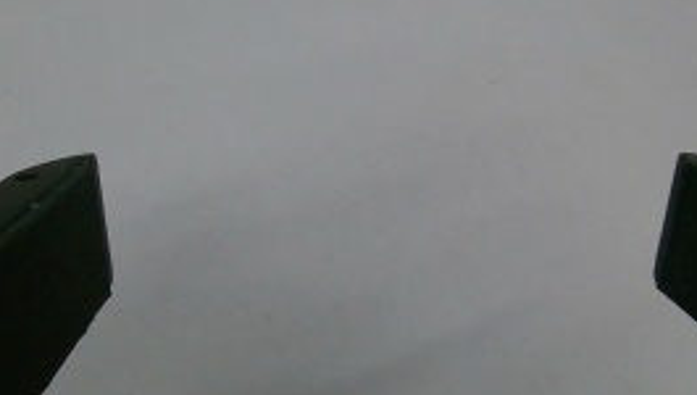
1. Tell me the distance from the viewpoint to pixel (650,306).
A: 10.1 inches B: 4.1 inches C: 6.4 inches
C
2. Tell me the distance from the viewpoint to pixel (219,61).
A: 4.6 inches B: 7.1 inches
B
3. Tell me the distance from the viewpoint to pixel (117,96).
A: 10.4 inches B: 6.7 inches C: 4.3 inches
B
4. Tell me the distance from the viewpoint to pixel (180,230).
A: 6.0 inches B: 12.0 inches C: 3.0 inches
A
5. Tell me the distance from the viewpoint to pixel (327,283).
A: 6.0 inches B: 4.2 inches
A
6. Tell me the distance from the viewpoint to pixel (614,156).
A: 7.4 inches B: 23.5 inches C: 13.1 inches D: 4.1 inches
A
